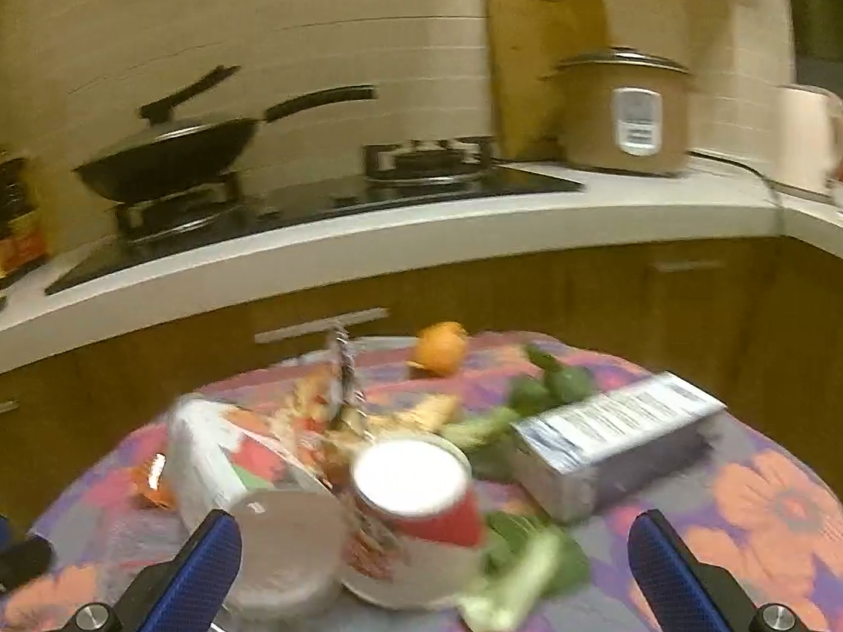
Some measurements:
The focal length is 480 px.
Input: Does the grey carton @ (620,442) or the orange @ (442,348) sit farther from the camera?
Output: orange
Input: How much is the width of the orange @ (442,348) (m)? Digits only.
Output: 0.048
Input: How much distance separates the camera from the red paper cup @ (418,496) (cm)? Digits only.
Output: 19.3
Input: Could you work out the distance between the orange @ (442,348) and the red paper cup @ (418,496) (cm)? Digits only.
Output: 22.3
